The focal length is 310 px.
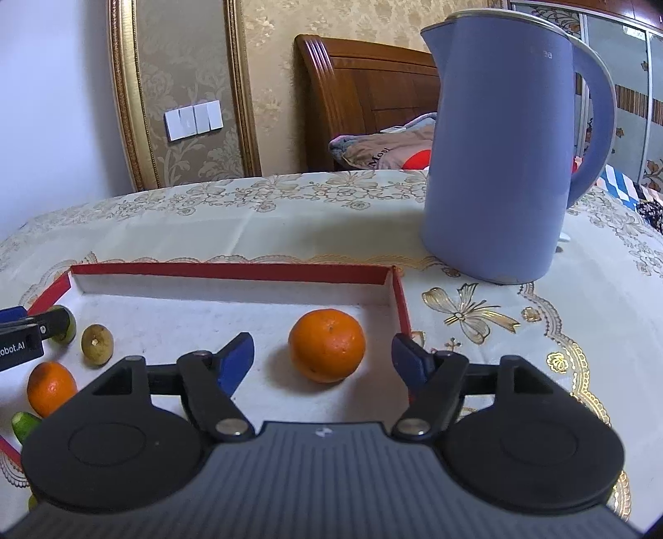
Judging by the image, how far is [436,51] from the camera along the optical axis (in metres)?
0.207

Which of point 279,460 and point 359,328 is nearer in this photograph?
point 279,460

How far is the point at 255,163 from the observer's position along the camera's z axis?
3.203ft

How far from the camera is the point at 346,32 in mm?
1027

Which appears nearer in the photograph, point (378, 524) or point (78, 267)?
point (378, 524)

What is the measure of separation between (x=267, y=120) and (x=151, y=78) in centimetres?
43.4

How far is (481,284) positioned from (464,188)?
0.083 meters

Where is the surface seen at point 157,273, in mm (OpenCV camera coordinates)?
(-140, 9, 235)

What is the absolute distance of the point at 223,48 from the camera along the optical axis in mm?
738

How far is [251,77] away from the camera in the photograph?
0.875 meters

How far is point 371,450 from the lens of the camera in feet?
0.165

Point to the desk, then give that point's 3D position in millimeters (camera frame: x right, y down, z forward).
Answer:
(290, 216), at (-39, -55, 369)

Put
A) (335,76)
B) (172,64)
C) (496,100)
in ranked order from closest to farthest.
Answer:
(496,100) → (172,64) → (335,76)

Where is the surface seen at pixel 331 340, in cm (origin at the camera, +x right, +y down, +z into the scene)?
(0.5, 4.1, 15.9)

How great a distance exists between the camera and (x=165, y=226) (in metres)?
0.373

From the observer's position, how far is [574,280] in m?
0.228

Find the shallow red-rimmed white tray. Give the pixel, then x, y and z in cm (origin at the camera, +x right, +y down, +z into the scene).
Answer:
(232, 272), at (-6.8, 0.7, 22.7)

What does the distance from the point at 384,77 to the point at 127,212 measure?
1.151 m

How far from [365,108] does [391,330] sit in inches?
43.71
